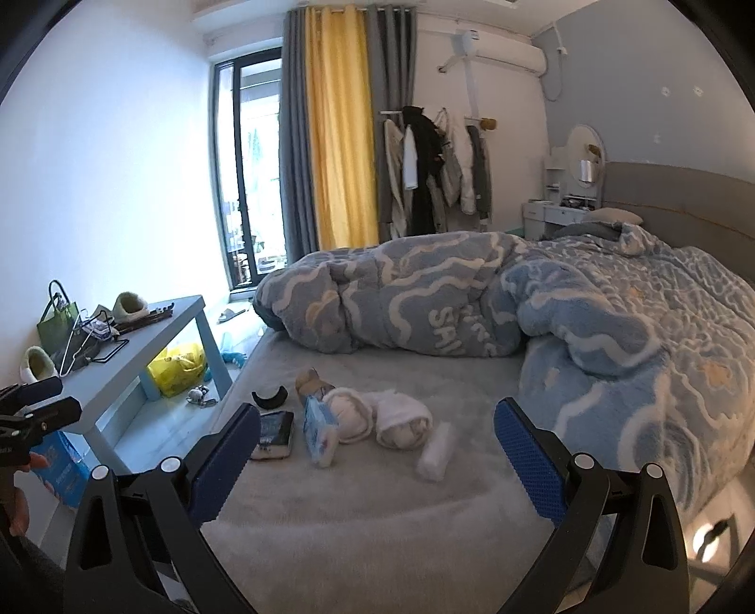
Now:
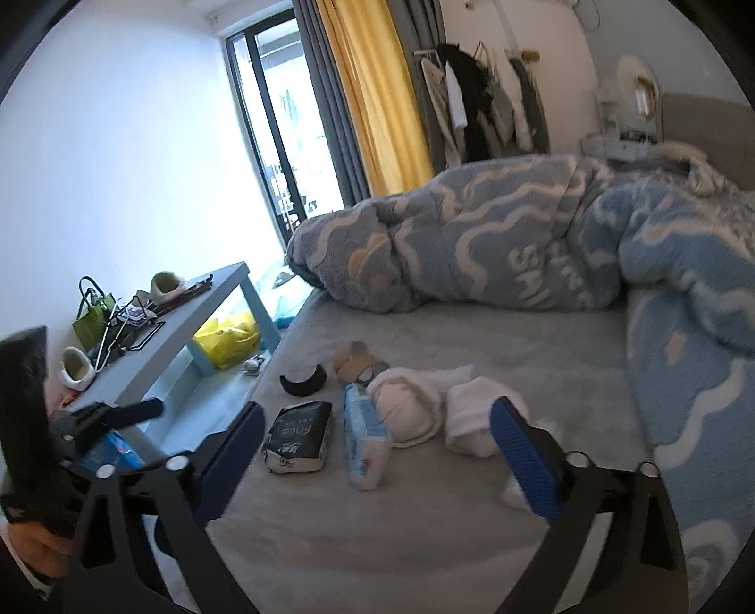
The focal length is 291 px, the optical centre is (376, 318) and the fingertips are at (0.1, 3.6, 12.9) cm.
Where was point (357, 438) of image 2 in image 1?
[319, 427]
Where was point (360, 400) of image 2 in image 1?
[319, 404]
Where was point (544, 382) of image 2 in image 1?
[450, 405]
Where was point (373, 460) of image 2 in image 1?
[329, 442]
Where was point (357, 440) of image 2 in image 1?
[319, 429]
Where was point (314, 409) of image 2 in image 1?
[280, 415]
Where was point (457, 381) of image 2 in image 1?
[385, 397]
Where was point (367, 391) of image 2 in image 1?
[323, 400]
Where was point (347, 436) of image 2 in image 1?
[307, 433]
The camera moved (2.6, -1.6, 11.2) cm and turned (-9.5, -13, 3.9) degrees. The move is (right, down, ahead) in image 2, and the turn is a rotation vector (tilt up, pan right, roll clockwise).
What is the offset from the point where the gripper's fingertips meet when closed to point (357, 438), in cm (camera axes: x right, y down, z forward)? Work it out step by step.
In image 1: (319, 427)
Lens distortion: small
Without the rotation = (319, 427) rotated by (9.5, 13, -3.9) degrees = (392, 375)
Shift in y = 375 - 438 = -63 px
Pixels from centre = 375 - 318 = 57 px
Depth = (focal length × move down - pixels from centre × move ahead) / shift = (291 × (-1.6) - 57 × 11.2) / (-63) = (-465.6 - 638.4) / (-63) = -1104 / (-63) = 17.5 cm
Right of the camera ≈ -1.2 cm
Down from the camera ≈ 7.7 cm
Offset = (right, down, depth) - fingertips = (-1.2, 7.7, 17.5) - (0.1, 3.6, 12.9) = (-1.3, 4.1, 4.6) cm
Between the fingers? no
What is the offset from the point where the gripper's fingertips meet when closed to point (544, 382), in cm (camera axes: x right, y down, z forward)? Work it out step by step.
In image 1: (450, 405)
Lens distortion: too large to triangulate
Depth by eye ≈ 24.5 cm
Right of the camera ≈ 16.4 cm
Down from the camera ≈ 6.3 cm
Offset = (right, down, depth) - fingertips = (16.4, 6.3, 24.5) - (0.1, 3.6, 12.9) = (16.3, 2.7, 11.6) cm
Between the fingers? no
